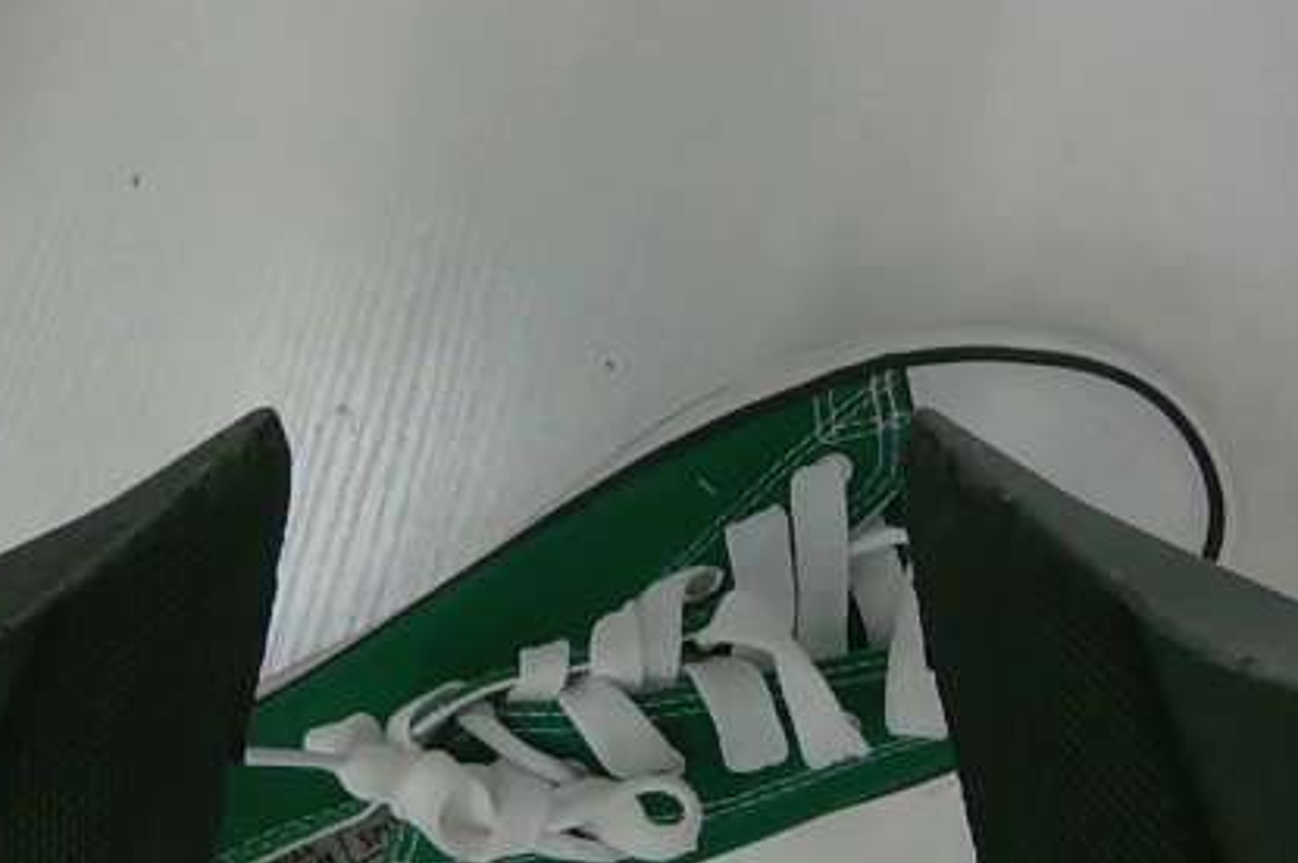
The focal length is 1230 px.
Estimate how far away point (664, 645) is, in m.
0.223
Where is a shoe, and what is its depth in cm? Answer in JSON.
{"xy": [564, 733], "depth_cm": 22.2}
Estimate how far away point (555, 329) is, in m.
0.299
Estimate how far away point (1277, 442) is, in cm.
27.3
